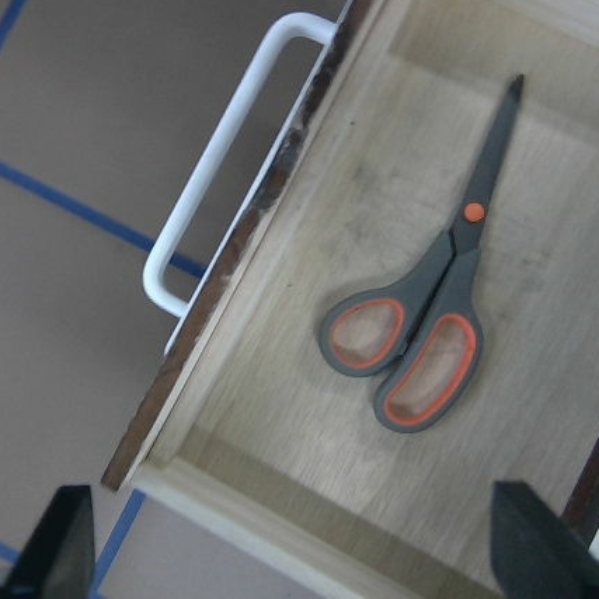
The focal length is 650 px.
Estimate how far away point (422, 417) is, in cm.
33.1
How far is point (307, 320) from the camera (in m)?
0.351
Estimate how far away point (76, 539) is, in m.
0.130
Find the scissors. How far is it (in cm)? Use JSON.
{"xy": [417, 321], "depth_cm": 34.0}
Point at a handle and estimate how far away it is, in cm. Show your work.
Pixel: (435, 371)
Edges: (419, 330), (476, 363)
Span in pixels = √((476 − 419)² + (363 − 330)²) = 66 px
Real span ≈ 3.3 cm
Depth = focal length × real span ÷ span in pixels = 650 × 3.3 ÷ 66 = 32.5 cm
